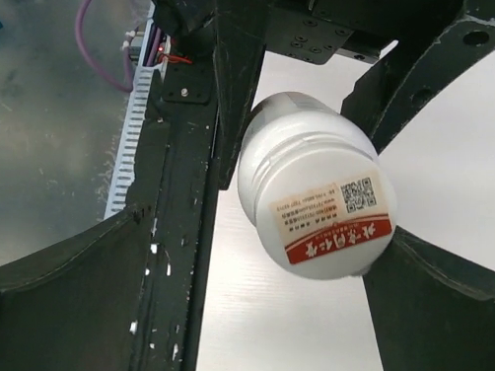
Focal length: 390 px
Question: Where would the orange label at x=343, y=214 land, top or bottom, once the image is given a quarter-turn clockwise?
Answer: bottom

Question: If you were aiming the camera, would you swing it left or right to put the orange label at x=343, y=214 dead centre?
Answer: right

